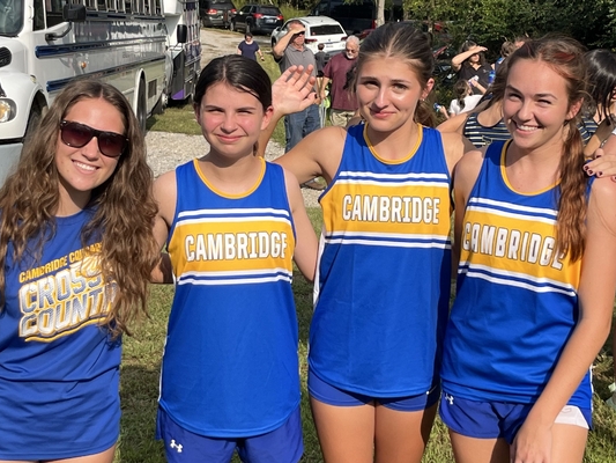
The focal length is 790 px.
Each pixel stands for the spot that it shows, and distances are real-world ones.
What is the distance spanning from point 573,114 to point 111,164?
1495 millimetres

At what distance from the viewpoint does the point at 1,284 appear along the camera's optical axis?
228cm

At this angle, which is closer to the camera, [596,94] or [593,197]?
[593,197]

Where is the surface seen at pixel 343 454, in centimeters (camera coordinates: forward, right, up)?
(281, 13, -79)

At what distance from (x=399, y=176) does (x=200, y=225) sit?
28.1 inches

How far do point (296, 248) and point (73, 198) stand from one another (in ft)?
2.57

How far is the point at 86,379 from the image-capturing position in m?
2.45

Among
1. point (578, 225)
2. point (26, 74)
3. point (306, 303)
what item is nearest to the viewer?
point (578, 225)

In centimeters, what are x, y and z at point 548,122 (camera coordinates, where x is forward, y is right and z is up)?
(246, 75, 34)

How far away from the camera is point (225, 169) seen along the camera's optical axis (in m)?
2.61

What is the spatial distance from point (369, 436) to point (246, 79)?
133cm

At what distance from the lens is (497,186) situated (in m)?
2.54

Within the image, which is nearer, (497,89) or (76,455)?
(76,455)

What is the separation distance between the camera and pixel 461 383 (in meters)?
2.57

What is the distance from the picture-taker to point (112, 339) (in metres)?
2.55

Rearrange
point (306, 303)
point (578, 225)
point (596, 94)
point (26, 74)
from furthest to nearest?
point (26, 74), point (306, 303), point (596, 94), point (578, 225)

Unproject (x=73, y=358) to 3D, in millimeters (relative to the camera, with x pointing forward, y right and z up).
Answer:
(2419, -723, -390)

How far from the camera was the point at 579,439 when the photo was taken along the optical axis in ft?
8.00

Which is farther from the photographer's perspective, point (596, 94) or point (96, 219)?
point (596, 94)

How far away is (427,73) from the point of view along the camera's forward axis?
2.84 metres

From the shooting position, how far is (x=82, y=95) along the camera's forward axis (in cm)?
255

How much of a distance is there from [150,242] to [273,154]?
11.1 meters

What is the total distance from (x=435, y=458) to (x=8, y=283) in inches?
102
